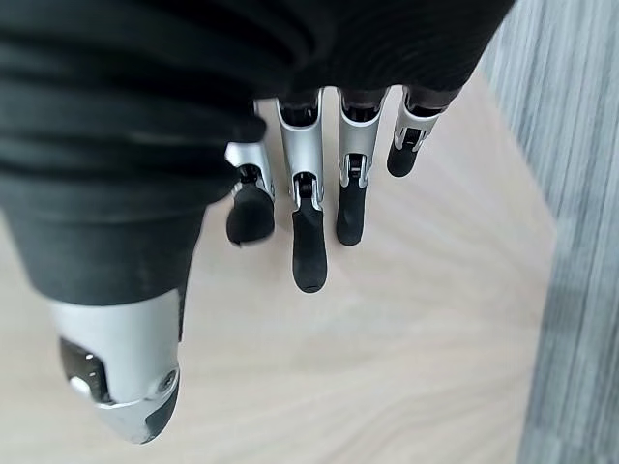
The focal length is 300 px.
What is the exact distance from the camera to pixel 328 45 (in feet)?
0.218

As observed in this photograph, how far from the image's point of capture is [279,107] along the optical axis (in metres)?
0.128

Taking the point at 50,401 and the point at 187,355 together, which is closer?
the point at 50,401

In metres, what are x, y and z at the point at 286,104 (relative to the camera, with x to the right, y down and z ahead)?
(-0.003, -0.053, 0.114)

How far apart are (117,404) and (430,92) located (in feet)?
0.449

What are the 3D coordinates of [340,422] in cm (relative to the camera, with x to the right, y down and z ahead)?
(3.6, 13.8, 23.9)

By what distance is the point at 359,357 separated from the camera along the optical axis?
0.817 feet

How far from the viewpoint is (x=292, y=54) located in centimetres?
6.0

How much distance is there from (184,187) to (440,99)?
11.5 centimetres

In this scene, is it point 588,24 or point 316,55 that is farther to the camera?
point 588,24

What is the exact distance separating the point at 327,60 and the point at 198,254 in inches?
4.43

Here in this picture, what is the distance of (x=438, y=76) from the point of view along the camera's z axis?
97 millimetres

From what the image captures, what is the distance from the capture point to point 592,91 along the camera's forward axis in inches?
23.23

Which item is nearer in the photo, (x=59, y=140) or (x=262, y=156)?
(x=59, y=140)

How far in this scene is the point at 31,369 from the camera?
118 mm

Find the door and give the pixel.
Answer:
(405, 319)

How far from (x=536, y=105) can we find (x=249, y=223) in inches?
31.82

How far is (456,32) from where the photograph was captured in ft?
0.255
